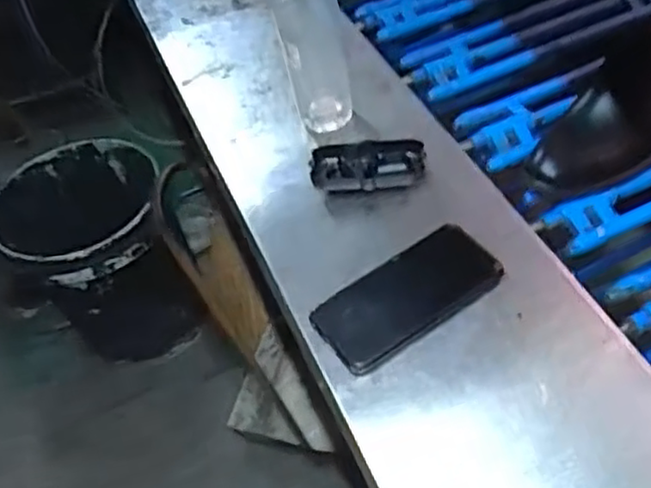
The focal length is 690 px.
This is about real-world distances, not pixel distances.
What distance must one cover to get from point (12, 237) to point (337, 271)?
969mm

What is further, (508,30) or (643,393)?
(508,30)

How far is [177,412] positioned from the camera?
140.8 centimetres

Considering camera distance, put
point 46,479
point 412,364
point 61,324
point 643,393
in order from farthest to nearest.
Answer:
point 61,324, point 46,479, point 412,364, point 643,393

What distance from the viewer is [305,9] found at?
68.5 centimetres

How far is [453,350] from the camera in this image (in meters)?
0.55

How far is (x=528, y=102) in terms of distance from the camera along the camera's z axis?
0.81m

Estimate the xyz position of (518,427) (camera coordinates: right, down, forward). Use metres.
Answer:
(0.147, 0.139, 0.501)

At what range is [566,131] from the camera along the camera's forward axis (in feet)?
2.31

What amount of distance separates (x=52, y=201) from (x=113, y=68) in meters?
0.30

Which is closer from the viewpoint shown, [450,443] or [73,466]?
[450,443]

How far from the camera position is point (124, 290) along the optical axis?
1487mm

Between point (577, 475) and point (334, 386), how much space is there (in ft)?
0.65

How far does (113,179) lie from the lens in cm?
144.8

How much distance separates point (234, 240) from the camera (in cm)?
158.8

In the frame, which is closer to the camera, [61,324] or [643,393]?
[643,393]

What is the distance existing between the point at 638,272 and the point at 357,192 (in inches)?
10.93

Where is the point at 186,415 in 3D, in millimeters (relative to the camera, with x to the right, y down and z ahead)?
(-277, 347, 1401)

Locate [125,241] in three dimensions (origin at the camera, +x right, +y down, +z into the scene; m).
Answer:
(-0.339, -0.001, 1.234)

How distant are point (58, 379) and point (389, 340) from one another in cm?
117.4

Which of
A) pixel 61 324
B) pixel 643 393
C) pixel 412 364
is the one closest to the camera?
pixel 643 393

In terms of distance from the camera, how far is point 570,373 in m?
0.52

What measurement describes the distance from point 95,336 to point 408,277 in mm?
1109
